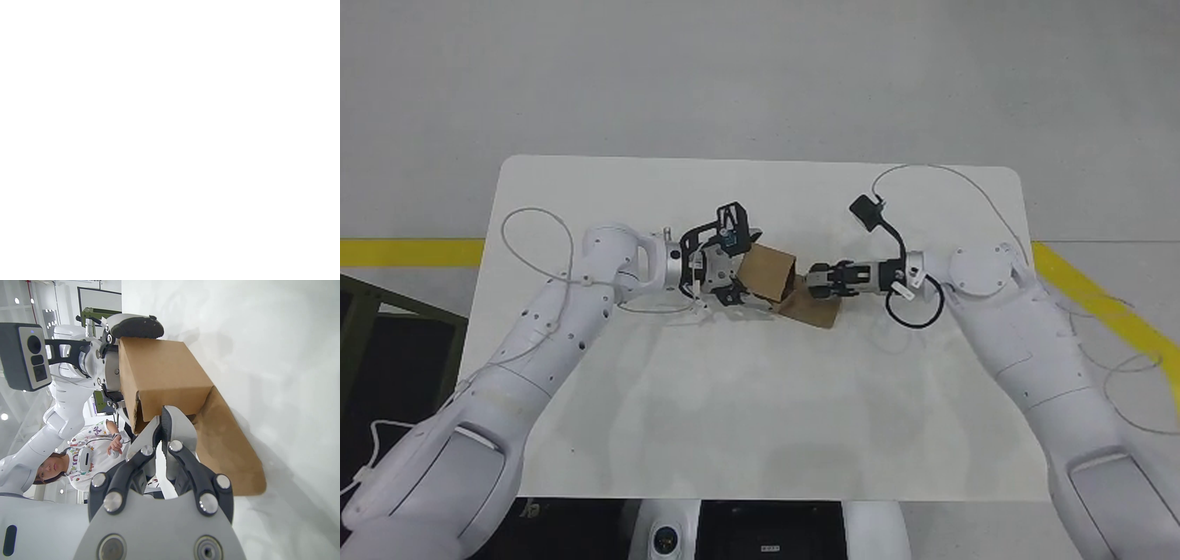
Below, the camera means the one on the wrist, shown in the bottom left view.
Input: the carton located at (165, 373) vs the surface at (114, 366), which is further away
Answer in a sentence.
Output: That's the surface at (114, 366).
Input: the surface at (101, 400) vs the surface at (140, 400), which is further away
Answer in a sentence.
Output: That's the surface at (101, 400).
Input: the surface at (291, 297) vs the surface at (120, 373), which is further away
Answer in a sentence.
Output: That's the surface at (120, 373).
